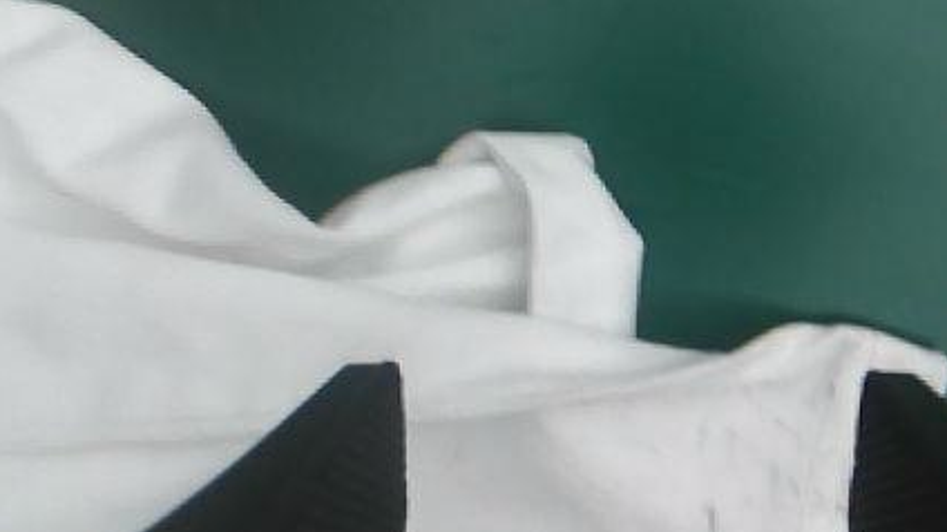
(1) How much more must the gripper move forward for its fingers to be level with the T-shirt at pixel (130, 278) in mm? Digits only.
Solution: 106
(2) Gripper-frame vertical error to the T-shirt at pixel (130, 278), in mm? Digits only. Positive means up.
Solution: -34
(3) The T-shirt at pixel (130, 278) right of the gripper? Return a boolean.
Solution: False
